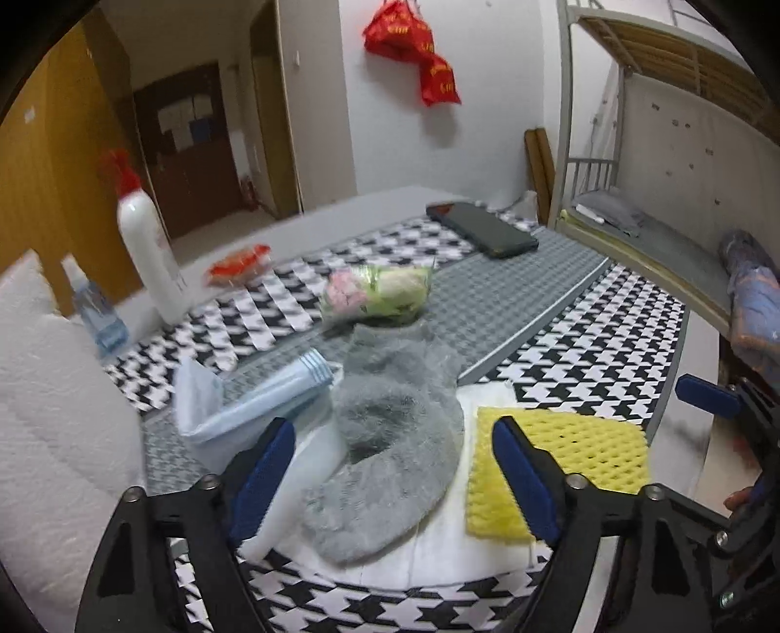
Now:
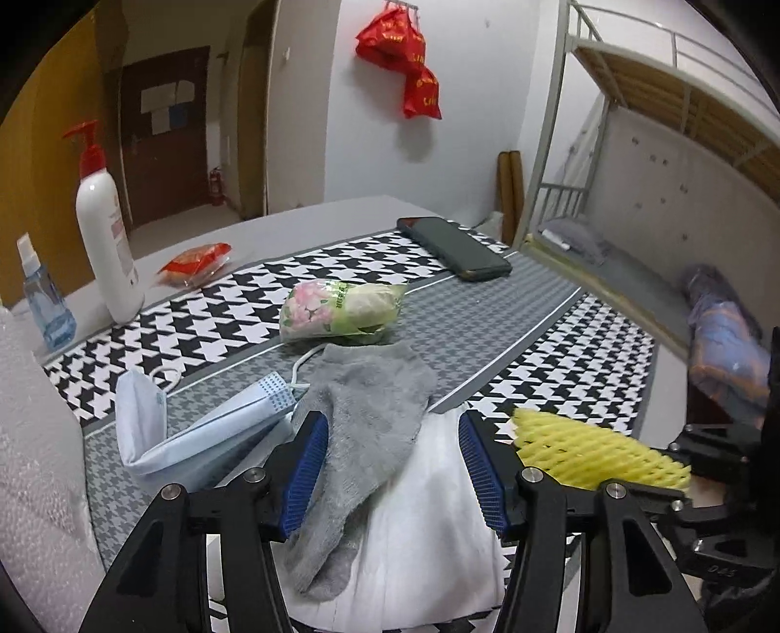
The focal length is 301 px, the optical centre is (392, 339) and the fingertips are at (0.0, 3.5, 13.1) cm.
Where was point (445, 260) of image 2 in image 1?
[473, 240]
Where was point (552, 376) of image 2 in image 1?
[579, 342]
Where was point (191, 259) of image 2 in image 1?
[234, 261]
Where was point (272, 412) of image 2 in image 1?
[312, 384]
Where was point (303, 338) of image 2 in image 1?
[344, 320]
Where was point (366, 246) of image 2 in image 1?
[398, 233]
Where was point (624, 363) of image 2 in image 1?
[653, 328]
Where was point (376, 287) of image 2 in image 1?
[407, 270]
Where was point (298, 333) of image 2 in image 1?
[338, 316]
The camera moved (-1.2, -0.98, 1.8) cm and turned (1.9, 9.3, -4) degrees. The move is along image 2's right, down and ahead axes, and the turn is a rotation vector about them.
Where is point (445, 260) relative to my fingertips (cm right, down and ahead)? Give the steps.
In image 1: (473, 240)
Lens distortion: too large to triangulate
Depth ≈ 32.5 cm
Right of the camera ≈ 5.9 cm
Down from the camera ≈ -8.8 cm
Offset = (right, down, depth) − fingertips = (5.9, -8.8, 32.5) − (0.0, 3.5, 13.1) = (5.9, -12.3, 19.4) cm
Between the fingers? no
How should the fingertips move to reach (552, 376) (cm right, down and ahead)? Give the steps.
In image 1: (579, 342)
Lens distortion: too large to triangulate
Depth ≈ 21.3 cm
Right of the camera ≈ 12.7 cm
Down from the camera ≈ 2.9 cm
Offset = (right, down, depth) − fingertips = (12.7, 2.9, 21.3) − (0.0, 3.5, 13.1) = (12.7, -0.6, 8.2) cm
Between the fingers? no
